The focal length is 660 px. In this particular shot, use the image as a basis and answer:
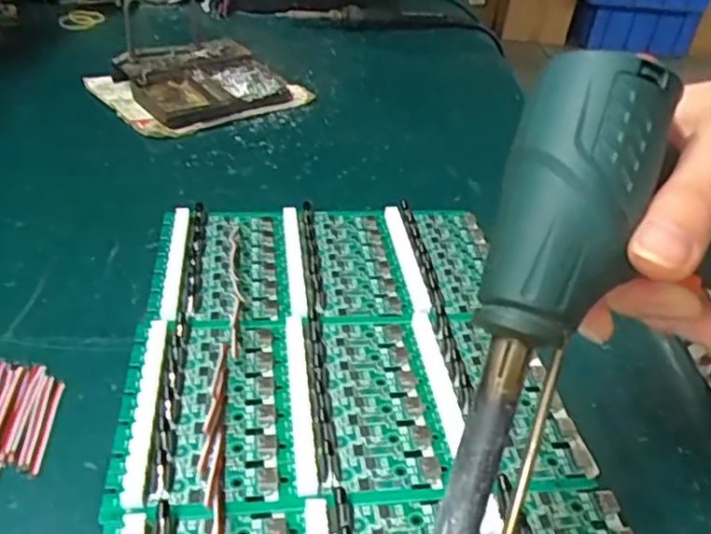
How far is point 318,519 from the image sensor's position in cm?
23.7

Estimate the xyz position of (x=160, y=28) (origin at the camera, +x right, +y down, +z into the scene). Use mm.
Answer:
(-203, -249, 687)

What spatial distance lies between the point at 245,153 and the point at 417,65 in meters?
0.25

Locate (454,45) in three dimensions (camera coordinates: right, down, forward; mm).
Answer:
(106, -237, 702)

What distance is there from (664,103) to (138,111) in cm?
41.6

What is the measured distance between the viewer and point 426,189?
0.45m

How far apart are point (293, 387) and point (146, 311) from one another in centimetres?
9.2

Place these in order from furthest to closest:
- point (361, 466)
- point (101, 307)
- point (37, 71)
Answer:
1. point (37, 71)
2. point (101, 307)
3. point (361, 466)

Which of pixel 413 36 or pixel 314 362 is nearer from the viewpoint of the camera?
pixel 314 362

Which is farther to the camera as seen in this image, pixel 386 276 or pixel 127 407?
pixel 386 276

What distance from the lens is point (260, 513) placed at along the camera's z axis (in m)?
0.24

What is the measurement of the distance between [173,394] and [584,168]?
189 millimetres

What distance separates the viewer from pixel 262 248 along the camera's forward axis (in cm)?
37.3

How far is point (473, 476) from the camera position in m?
0.19

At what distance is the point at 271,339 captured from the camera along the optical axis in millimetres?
314

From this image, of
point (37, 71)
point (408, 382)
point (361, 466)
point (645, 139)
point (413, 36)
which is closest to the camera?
point (645, 139)

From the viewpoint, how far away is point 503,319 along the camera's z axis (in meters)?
0.19

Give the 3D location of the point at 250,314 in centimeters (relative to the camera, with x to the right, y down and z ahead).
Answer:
(-5.2, 2.4, 32.8)

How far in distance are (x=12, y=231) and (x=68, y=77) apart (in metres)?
0.22

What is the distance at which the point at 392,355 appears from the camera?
0.31m

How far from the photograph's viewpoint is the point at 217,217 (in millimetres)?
395

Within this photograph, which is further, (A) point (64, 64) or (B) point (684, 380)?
(A) point (64, 64)
